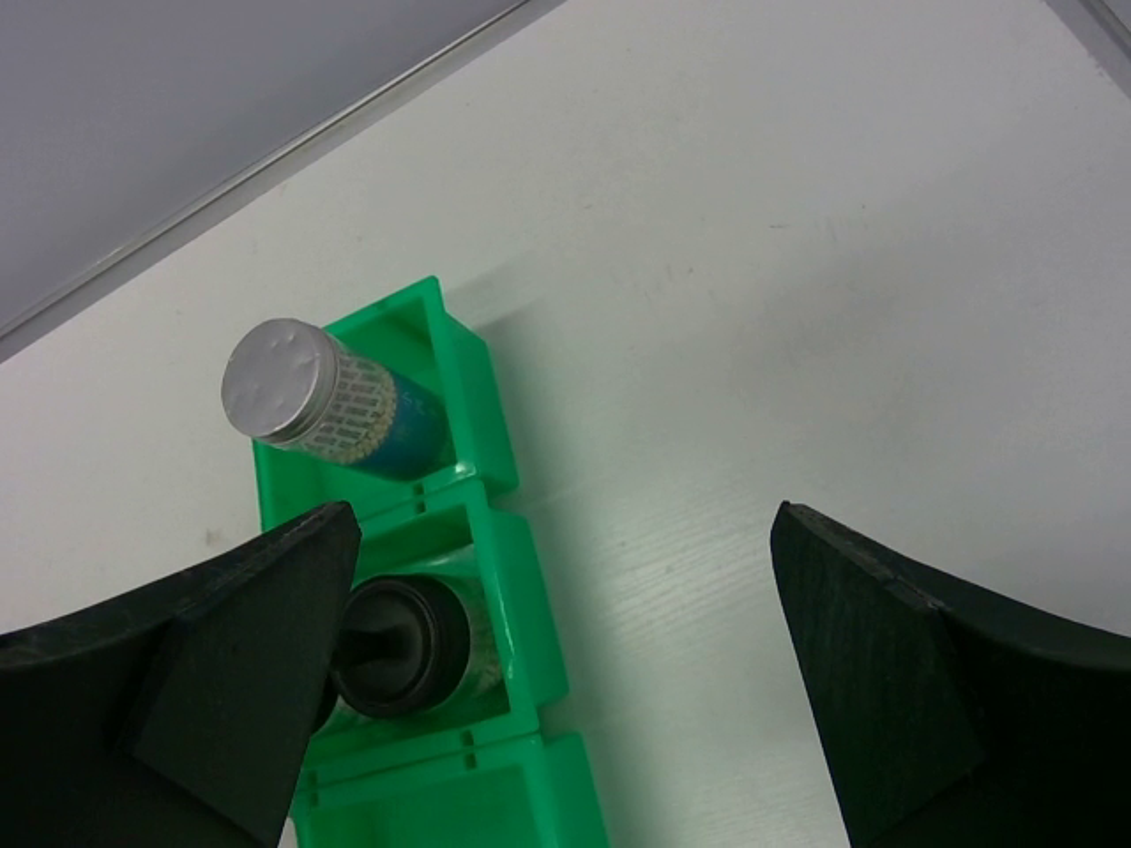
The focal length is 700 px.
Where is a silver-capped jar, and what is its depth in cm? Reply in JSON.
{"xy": [301, 393], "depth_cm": 30.5}
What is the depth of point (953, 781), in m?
0.079
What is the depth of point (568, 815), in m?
0.311
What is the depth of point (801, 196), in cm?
40.4
